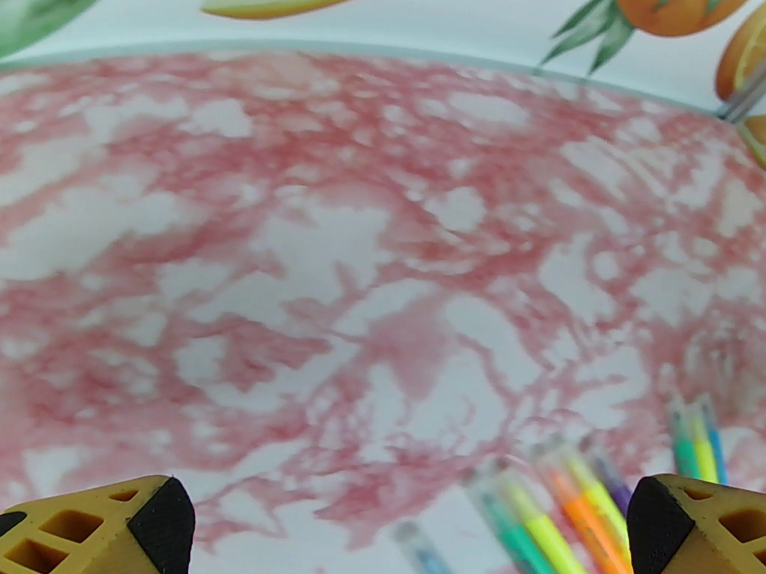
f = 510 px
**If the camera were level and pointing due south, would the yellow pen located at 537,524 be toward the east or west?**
west

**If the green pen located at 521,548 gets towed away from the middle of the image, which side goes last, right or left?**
left

